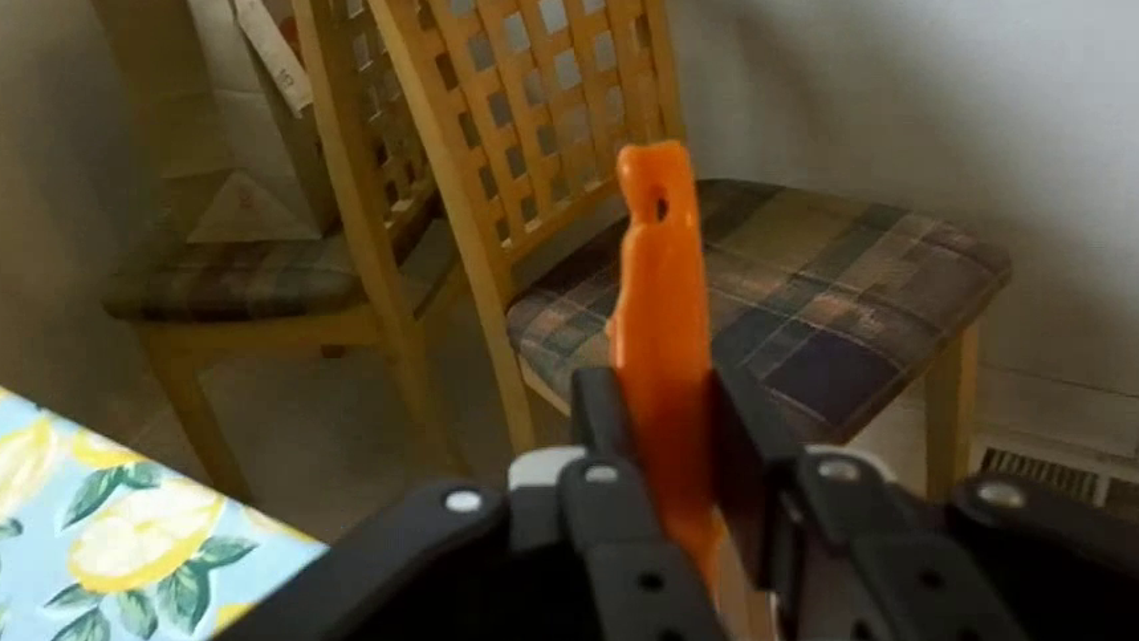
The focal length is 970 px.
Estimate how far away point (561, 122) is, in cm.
119.5
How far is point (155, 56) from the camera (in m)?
1.211
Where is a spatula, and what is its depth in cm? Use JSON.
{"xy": [668, 278], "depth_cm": 16.0}
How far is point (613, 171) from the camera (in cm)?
126.7
